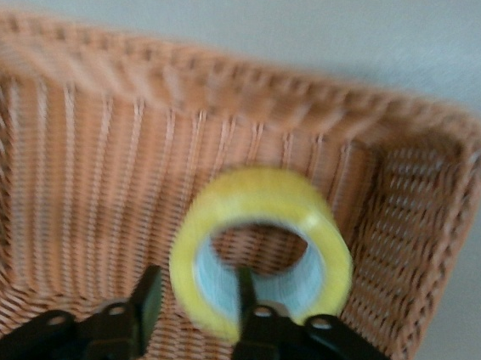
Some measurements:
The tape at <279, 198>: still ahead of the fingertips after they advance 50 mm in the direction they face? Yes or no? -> no
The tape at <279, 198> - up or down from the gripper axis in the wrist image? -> up
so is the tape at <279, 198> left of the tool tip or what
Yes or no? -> no
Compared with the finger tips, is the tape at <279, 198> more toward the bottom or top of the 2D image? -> top
